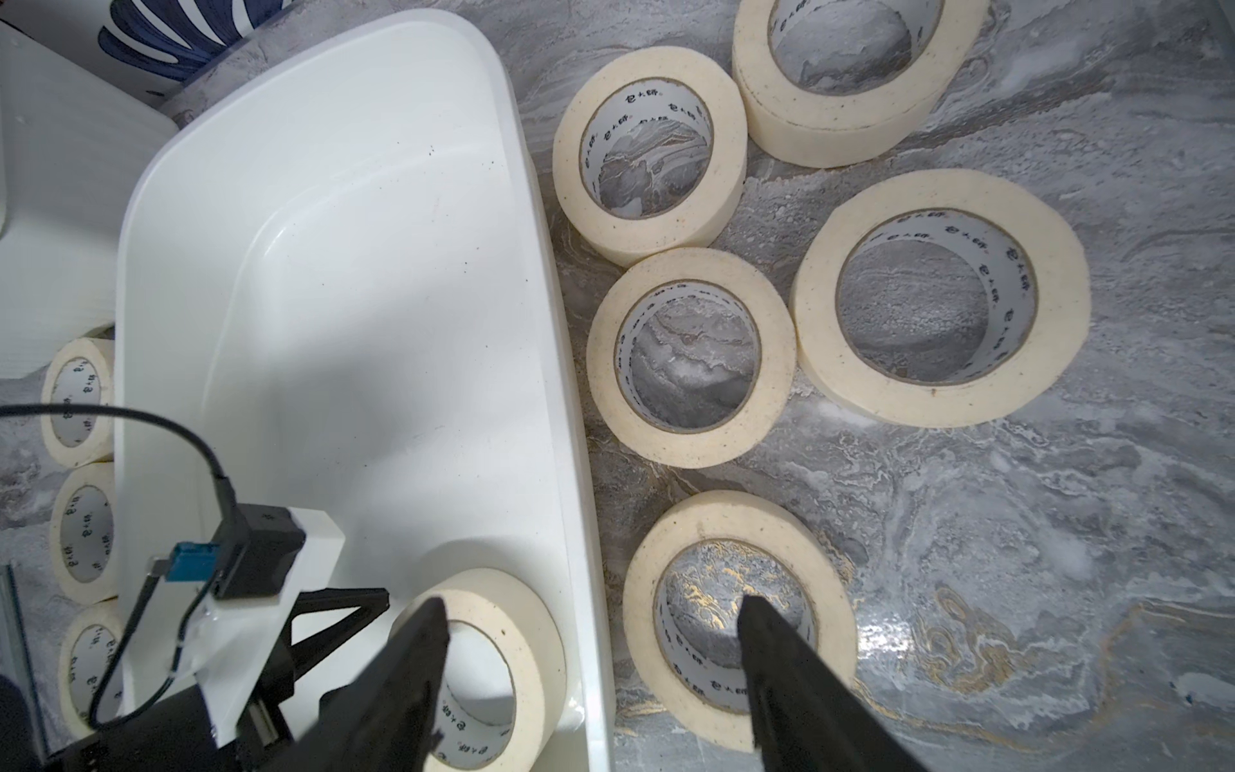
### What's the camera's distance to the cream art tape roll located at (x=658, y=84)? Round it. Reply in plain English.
The distance between the lens and the cream art tape roll located at (x=658, y=84) is 26 centimeters.

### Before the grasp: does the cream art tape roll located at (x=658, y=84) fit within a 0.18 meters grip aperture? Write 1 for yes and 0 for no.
1

